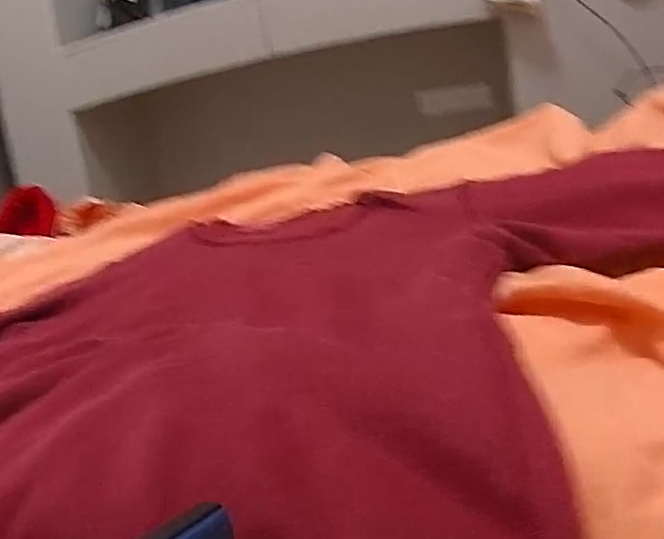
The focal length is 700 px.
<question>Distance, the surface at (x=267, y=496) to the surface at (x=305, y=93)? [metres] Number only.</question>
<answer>2.49</answer>
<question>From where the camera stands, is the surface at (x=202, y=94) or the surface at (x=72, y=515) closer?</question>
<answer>surface at (x=72, y=515)</answer>
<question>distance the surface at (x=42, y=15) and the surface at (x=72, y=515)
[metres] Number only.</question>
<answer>2.29</answer>
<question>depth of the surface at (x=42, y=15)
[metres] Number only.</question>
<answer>2.11</answer>
